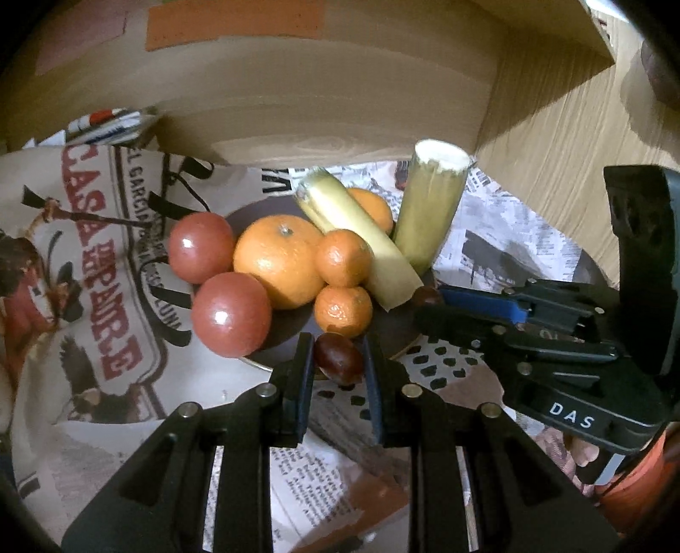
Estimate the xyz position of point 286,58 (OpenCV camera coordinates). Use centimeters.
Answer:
(-6.2, -24.9, 22.2)

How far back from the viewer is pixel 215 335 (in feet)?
0.385

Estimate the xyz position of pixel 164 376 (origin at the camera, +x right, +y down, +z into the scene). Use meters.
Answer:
(-0.115, 0.067, 0.134)

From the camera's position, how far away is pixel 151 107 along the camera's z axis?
7.57 inches

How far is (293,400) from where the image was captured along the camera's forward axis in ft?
0.241

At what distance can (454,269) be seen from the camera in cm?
25.1

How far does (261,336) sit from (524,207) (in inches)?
16.82

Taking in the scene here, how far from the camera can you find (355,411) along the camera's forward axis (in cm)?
14.0

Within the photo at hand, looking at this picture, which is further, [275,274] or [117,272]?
[117,272]

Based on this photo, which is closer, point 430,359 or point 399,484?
point 399,484

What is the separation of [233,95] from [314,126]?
115 mm

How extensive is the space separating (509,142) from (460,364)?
385mm

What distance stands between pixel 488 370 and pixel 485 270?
130 millimetres

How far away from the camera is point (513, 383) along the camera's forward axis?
7.7cm

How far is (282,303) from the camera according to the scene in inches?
6.20

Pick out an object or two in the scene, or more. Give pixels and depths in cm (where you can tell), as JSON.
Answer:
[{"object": "dark red-brown date", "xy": [338, 357], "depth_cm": 11.3}, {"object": "wooden side wall", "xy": [573, 141]}, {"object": "dark plate", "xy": [395, 328], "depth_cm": 17.4}]

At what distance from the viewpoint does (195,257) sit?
0.144 meters

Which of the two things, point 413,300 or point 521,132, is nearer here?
point 413,300
